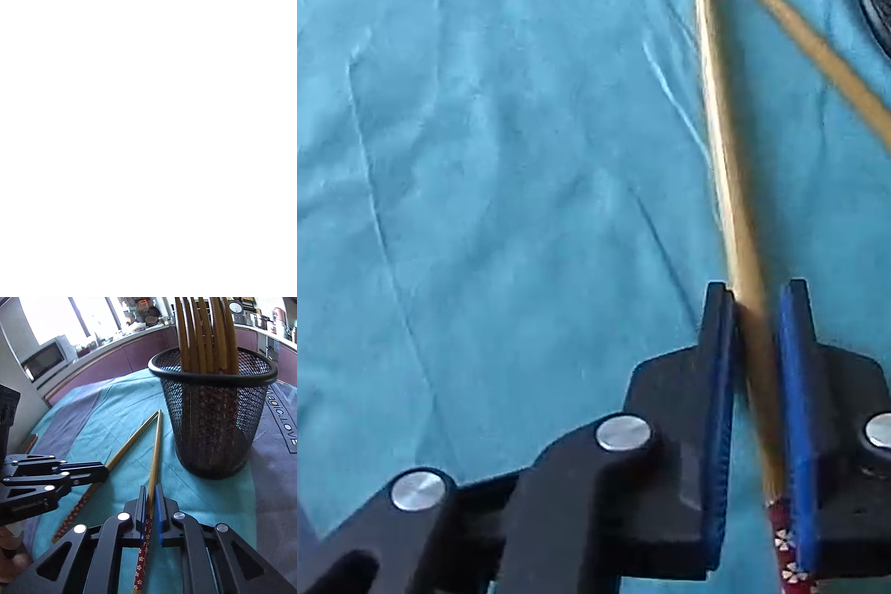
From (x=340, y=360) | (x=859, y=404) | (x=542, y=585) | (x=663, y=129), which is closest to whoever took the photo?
(x=542, y=585)

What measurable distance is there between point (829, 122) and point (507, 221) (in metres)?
0.079

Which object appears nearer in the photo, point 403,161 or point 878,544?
point 878,544

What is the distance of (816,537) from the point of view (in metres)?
0.072

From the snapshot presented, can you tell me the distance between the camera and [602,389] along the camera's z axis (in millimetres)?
126

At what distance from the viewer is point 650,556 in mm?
76

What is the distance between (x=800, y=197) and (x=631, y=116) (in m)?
0.042

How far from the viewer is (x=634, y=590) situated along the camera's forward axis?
4.47 inches

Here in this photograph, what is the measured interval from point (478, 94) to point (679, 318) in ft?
0.217

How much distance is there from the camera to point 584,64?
14.9 cm

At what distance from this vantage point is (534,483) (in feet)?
0.261

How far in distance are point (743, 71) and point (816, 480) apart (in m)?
0.108

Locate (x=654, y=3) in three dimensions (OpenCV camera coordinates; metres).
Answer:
(0.014, -0.073, 0.156)

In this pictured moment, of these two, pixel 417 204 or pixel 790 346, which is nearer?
pixel 790 346

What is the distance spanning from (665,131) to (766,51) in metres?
0.037

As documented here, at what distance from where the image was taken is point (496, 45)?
0.148 meters

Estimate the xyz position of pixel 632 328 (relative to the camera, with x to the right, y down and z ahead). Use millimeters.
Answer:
(7, 6, 130)

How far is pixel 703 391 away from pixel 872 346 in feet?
0.182

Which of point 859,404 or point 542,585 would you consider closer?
point 542,585

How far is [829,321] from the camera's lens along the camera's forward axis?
132 mm

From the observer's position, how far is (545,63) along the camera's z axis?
0.485ft

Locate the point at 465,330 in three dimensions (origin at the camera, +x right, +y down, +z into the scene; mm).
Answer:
(-25, 7, 127)

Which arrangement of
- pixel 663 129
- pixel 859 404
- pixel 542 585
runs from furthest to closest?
pixel 663 129
pixel 859 404
pixel 542 585
